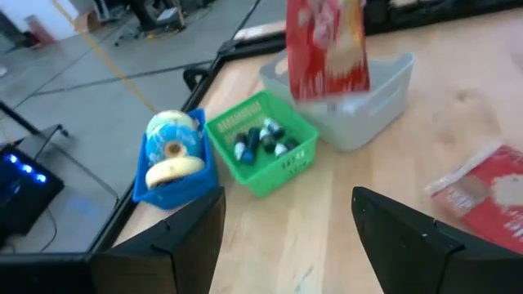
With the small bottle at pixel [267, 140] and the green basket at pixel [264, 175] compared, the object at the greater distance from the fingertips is the small bottle.
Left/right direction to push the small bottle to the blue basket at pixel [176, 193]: left.
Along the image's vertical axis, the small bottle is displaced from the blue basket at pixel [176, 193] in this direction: up.
